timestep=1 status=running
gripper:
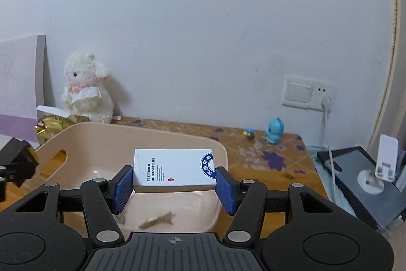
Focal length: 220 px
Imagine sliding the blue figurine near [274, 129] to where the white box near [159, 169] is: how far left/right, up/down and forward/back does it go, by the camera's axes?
Left: 274 mm; down: 5 mm; back: 416 mm.
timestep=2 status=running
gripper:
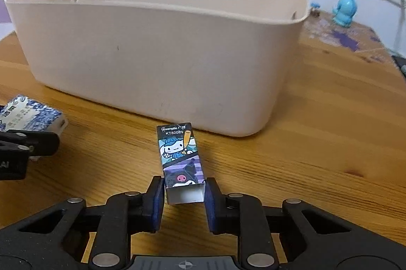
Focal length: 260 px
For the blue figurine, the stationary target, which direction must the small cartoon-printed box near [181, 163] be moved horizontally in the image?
Right.
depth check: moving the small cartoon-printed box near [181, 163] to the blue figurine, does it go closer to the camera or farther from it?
Farther.
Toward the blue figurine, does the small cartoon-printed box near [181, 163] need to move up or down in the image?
Up.
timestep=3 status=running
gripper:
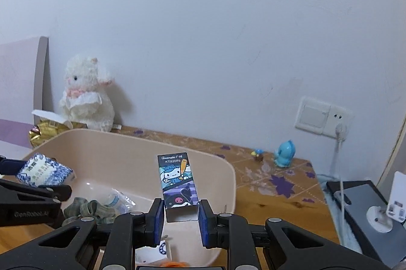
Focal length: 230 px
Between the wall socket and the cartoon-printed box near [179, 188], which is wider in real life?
The wall socket.
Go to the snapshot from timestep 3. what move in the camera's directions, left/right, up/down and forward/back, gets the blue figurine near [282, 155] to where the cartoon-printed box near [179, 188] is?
Left: 253 mm; down: 16 mm; back: 381 mm.
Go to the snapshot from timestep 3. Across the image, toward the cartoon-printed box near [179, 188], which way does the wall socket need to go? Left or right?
Left.
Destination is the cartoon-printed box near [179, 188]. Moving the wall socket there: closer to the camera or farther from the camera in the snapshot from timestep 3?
Closer.
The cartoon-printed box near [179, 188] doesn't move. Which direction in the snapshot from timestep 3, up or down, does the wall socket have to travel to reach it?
Down.
